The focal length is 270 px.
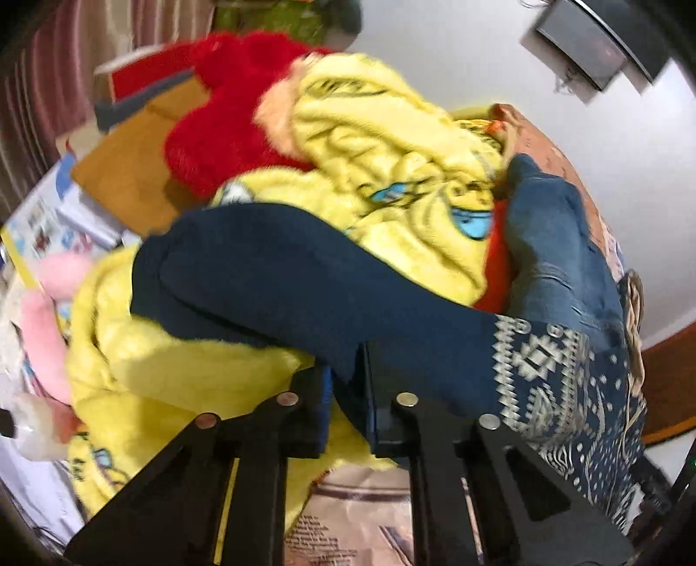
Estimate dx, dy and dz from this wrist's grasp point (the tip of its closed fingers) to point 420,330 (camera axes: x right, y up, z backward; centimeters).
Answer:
(3.7, 0.9, -0.2)

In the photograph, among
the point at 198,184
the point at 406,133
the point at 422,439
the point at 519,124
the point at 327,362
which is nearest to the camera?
the point at 422,439

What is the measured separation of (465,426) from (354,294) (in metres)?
0.073

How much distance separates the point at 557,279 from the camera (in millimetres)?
171

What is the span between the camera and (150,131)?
0.787ft

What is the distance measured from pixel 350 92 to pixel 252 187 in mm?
124

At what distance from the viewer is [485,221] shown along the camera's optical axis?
205 millimetres

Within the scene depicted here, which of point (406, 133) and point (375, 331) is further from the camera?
point (406, 133)

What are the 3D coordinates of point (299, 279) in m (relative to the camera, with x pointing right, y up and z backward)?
(-0.021, 0.001, -0.110)

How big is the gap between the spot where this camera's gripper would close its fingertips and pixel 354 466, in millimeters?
96

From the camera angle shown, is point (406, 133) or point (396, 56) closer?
point (406, 133)

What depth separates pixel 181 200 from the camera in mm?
228

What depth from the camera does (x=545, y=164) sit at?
32.4 centimetres

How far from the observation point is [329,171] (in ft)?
0.715

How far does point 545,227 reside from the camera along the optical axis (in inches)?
7.86

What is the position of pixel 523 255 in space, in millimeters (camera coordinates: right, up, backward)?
(157, 23, -203)

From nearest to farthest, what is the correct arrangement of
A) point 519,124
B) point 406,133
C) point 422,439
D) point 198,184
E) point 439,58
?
point 422,439 → point 198,184 → point 406,133 → point 519,124 → point 439,58

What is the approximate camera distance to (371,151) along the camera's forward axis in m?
0.213

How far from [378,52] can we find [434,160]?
1.188 m

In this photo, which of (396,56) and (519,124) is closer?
(519,124)

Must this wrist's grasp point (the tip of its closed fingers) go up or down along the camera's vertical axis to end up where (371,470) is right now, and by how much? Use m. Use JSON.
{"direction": "down", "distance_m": 0.097}

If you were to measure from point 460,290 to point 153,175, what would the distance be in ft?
1.095

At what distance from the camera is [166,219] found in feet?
0.714

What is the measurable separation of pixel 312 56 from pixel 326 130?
11.3cm

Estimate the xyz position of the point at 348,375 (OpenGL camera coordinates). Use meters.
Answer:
(0.000, -0.039, -0.105)

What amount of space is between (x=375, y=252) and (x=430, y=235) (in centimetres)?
4.7

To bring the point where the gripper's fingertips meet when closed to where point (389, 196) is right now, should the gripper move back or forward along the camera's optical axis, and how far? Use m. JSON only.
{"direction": "forward", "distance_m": 0.090}
